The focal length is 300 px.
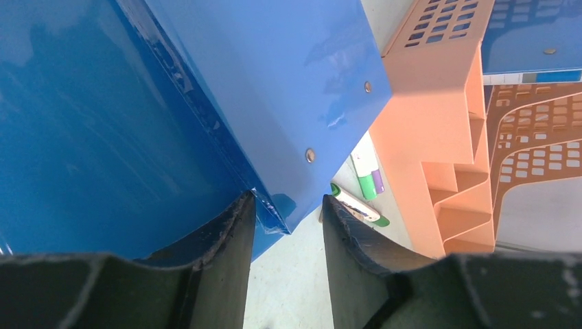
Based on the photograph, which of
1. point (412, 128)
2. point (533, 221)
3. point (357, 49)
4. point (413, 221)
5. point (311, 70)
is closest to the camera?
point (311, 70)

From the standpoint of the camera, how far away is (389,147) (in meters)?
0.294

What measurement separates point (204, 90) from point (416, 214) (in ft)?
1.034

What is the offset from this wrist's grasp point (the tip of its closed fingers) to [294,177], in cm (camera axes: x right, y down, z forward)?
(0.3, -1.2, 0.7)

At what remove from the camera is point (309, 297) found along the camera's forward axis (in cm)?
23.1

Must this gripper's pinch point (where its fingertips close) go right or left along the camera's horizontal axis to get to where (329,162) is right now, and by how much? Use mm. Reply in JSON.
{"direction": "right", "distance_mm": 24}

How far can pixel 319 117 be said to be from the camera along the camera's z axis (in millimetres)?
173

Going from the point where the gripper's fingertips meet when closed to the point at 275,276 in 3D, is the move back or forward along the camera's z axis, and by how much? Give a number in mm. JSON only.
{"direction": "forward", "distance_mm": 50}

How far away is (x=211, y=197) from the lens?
0.139m

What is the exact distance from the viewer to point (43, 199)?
9.4 cm

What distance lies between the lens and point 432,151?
27.1 cm

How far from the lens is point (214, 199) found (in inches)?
5.50

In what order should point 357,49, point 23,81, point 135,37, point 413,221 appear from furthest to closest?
point 413,221, point 357,49, point 135,37, point 23,81

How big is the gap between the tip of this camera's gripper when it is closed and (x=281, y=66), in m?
0.069

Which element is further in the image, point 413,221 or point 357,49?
point 413,221

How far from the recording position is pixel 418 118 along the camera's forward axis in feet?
0.826

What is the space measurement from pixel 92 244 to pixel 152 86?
0.209ft

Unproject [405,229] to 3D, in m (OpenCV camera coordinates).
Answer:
(0.152, 0.086, 0.393)

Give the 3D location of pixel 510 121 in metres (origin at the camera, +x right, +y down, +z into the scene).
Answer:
(0.356, -0.072, 0.475)

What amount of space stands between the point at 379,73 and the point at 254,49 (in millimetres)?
126

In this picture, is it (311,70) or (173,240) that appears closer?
(173,240)

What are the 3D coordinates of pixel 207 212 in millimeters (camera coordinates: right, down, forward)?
(-40, 22, 137)

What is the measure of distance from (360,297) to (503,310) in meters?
0.039

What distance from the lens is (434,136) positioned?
0.257m

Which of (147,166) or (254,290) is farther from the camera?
(254,290)

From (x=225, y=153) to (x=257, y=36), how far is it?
0.058 metres

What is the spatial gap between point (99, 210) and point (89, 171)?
0.015 metres
